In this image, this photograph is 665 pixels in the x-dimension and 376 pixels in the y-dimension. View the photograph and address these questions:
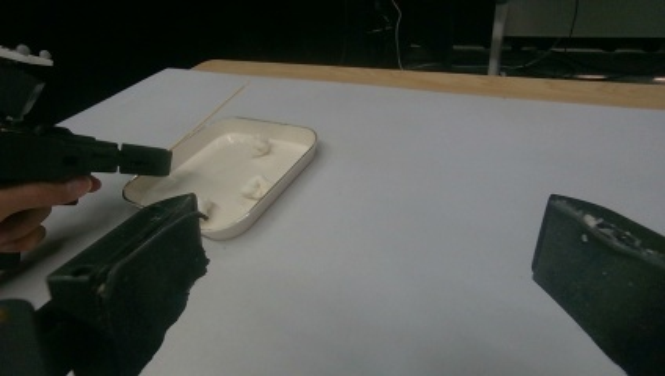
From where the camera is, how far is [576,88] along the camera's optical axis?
37.9 cm

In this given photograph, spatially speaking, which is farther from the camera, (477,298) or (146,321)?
(477,298)

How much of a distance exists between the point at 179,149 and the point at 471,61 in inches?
75.31

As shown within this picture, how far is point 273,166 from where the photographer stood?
0.331 metres

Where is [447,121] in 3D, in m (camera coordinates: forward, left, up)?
(0.343, -0.117, 0.067)

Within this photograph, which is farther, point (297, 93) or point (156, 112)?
point (156, 112)

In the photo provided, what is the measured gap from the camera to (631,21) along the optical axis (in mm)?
1256

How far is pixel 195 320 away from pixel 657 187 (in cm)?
32.4

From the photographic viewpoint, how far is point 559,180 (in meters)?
0.254

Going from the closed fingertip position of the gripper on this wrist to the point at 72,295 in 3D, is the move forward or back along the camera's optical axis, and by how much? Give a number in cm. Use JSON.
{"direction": "back", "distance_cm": 5.7}

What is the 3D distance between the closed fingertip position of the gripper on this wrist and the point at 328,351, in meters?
0.112

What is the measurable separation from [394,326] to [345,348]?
0.030 metres

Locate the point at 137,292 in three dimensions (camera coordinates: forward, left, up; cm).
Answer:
(6.2, 3.6, -1.9)

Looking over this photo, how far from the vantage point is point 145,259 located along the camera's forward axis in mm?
64

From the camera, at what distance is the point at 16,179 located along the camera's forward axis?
0.238m

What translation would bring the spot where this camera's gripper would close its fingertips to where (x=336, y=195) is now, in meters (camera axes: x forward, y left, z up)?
(0.174, 0.005, 0.000)

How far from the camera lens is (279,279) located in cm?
22.9

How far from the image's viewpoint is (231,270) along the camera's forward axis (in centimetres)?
24.3

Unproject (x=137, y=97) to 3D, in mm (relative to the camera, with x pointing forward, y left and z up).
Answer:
(557, 320, 148)

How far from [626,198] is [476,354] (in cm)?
16.2

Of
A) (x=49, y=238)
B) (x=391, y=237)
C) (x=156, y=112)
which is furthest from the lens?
(x=156, y=112)

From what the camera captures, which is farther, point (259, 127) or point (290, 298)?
point (259, 127)

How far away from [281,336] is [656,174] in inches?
11.10

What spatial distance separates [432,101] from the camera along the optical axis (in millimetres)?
381

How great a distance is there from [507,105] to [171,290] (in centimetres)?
36.4

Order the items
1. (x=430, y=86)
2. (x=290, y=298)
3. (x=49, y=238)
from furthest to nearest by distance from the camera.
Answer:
1. (x=430, y=86)
2. (x=49, y=238)
3. (x=290, y=298)

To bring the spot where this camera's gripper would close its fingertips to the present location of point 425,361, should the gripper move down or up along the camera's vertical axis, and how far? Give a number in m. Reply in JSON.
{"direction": "down", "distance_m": 0.083}
